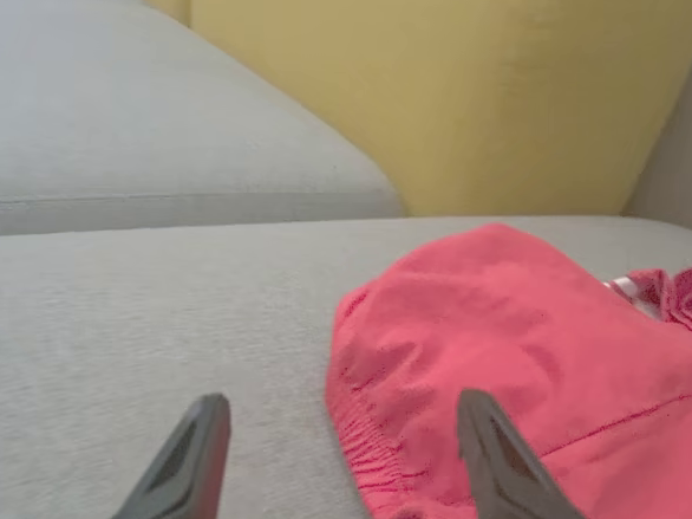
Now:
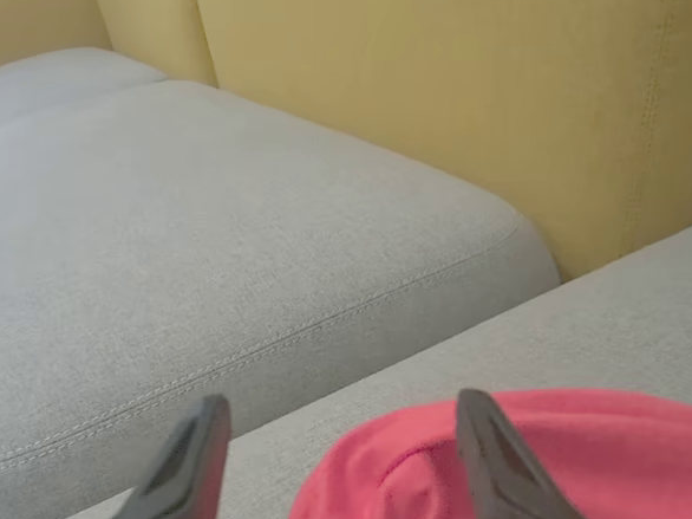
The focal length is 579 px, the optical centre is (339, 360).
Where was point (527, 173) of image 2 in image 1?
[405, 156]
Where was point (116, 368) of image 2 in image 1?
[27, 169]
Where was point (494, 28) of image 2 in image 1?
[409, 36]
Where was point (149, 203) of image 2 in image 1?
[93, 76]
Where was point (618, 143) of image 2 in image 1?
[468, 146]
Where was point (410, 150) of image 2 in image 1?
[328, 121]
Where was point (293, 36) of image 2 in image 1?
[264, 1]
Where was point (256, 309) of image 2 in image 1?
[156, 168]
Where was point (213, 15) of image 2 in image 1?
out of view
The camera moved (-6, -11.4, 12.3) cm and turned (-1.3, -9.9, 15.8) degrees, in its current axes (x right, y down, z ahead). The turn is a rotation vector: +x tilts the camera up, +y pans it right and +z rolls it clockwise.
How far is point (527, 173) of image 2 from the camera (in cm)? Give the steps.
Match in image 1: (405, 156)
Lens distortion: small
Without the rotation = (405, 156) rotated by (1.3, 9.9, -15.8) degrees = (446, 111)
Parallax in x = 446 - 527 = -81 px
Pixels from centre = 446 - 339 = 107 px
Depth = (focal length * move right - pixels from centre * move ahead) / parallax = (579 * (-6) - 107 * 12.3) / (-81) = (-3474 - 1316.1) / (-81) = -4790.1 / (-81) = 59.1 cm
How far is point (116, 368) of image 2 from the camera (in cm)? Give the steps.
Match in image 1: (27, 169)
Lens distortion: small
Without the rotation = (27, 169) rotated by (1.3, 9.9, -15.8) degrees = (106, 243)
Parallax in y = 243 - 368 = -125 px
Pixels from centre = 243 - 360 = -117 px
Depth = (focal length * move down - pixels from centre * move ahead) / parallax = (579 * (-11.4) - (-117) * 12.3) / (-125) = (-6600.6 - (-1439.1)) / (-125) = -5161.5 / (-125) = 41.3 cm
